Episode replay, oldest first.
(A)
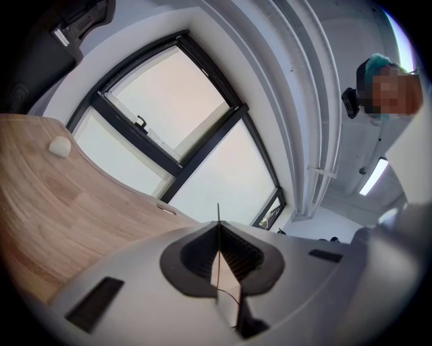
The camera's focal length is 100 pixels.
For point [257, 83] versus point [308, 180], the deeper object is point [308, 180].
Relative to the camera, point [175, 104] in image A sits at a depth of sixty-five centimetres.
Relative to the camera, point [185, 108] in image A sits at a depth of seventy centimetres.
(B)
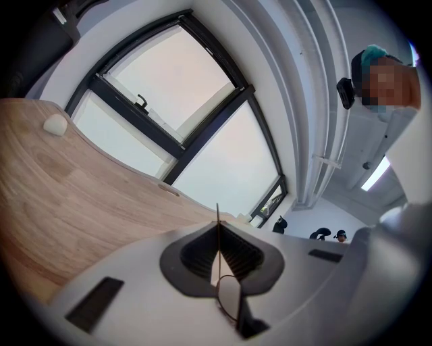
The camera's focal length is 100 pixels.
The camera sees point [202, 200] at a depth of one hundred ten centimetres.
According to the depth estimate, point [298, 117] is eighty-eight centimetres from the camera.
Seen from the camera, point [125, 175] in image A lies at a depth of fifty-nine centimetres.
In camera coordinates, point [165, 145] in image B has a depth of sixty-five centimetres.
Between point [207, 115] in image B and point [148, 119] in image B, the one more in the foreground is point [148, 119] in image B.
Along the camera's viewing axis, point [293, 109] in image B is eighty-one centimetres out.
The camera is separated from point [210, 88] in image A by seventy-three centimetres.
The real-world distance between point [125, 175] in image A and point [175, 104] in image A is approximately sixty-four centimetres.
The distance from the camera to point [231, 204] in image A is one hundred twenty-eight centimetres.
